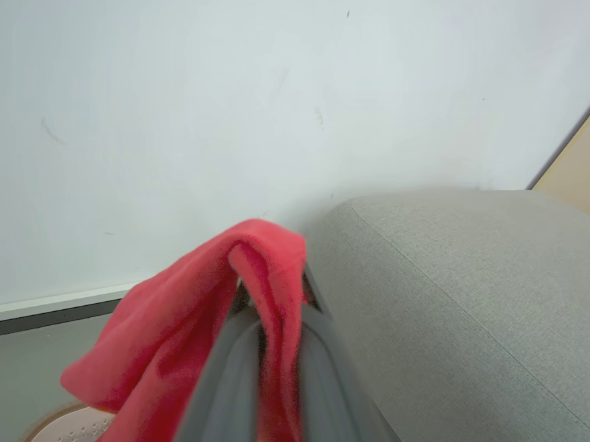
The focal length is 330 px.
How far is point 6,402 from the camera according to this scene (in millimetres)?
429

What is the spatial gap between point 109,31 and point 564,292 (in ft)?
2.402

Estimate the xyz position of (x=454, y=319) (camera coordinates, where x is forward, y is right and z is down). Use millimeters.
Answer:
(461, 220, 137)

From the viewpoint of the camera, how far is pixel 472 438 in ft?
1.379

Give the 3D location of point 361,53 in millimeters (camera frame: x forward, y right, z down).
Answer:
(599, 116, -295)

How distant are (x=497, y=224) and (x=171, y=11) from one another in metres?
0.654

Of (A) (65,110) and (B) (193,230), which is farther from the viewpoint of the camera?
(B) (193,230)

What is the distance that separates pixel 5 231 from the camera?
1.387 feet

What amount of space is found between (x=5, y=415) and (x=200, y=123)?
1.711 ft

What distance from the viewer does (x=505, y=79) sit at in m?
0.908

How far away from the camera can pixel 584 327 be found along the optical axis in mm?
468

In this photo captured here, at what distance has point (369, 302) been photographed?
0.543 meters

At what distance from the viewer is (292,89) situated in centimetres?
56.2

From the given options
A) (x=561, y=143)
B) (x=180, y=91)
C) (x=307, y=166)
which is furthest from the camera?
(x=561, y=143)

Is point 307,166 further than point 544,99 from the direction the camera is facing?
No

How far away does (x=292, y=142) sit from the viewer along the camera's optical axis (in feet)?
2.067

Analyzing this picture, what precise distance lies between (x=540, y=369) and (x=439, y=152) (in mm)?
667

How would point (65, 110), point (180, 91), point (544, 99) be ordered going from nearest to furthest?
point (65, 110) → point (180, 91) → point (544, 99)

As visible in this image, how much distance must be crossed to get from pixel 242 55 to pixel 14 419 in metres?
0.628

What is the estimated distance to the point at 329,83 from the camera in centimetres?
59.8

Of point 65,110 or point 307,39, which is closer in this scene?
point 65,110

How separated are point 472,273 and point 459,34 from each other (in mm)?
511

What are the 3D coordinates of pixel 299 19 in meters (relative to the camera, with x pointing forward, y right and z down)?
(0.497, 0.006, -0.299)
